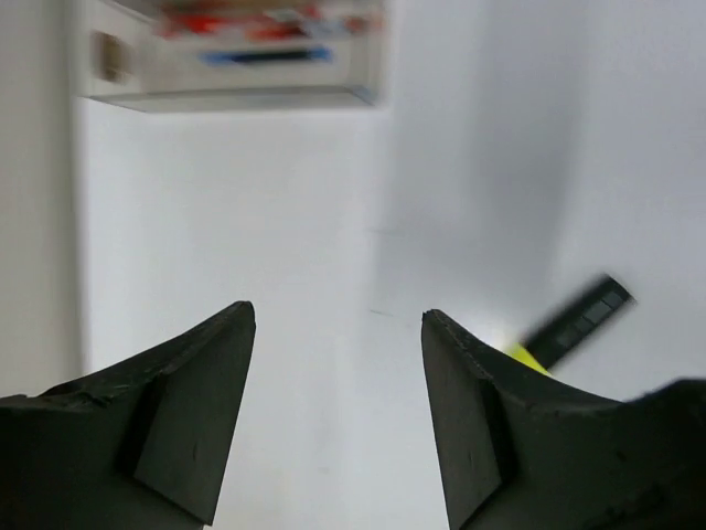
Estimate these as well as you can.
The distance from the camera to the point at x=121, y=182 is forty centimetres.
From the highlighter @ x=576, y=322 to the point at x=364, y=76 it is twenty-three centimetres.
Between the point at x=120, y=148 and the highlighter @ x=576, y=322, the one lying at greater depth is the point at x=120, y=148.
From the camera, the point at x=346, y=23 is more distant than the point at x=106, y=420 by twenty-five centimetres.
The distance from the camera to the point at x=280, y=191 is thirty-five centimetres.
